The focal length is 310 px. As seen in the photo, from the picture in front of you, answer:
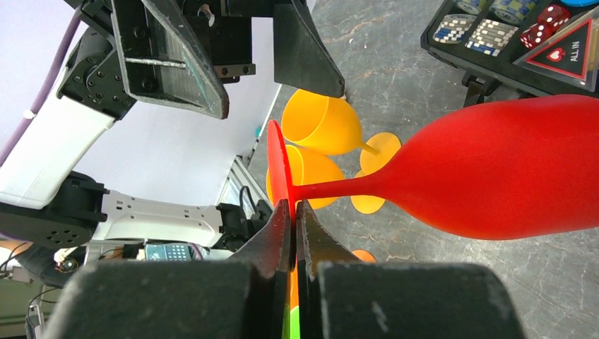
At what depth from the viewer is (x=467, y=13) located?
0.35m

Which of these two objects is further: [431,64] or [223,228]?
[223,228]

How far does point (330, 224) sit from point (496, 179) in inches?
16.46

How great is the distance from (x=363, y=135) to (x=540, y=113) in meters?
0.38

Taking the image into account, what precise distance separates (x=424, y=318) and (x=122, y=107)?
1.115 feet

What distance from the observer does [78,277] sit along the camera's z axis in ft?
0.11

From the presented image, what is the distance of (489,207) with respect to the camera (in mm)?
140

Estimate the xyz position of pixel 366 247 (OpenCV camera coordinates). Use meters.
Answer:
(0.106, 0.120, 0.474)

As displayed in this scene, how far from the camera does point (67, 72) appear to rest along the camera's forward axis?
10.83 inches

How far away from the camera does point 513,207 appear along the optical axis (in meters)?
0.14

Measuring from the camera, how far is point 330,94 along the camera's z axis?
0.723 feet

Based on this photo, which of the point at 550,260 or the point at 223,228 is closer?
the point at 550,260

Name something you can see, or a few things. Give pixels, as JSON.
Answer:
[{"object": "red wine glass", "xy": [494, 169]}]

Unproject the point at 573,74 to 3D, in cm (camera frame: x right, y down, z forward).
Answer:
(24.3, -8.5, 26.7)

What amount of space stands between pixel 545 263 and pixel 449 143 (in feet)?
0.83

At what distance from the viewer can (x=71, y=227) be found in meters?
0.39

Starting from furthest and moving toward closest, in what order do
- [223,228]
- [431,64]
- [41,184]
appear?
1. [223,228]
2. [431,64]
3. [41,184]

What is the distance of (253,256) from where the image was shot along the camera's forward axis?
0.08 m
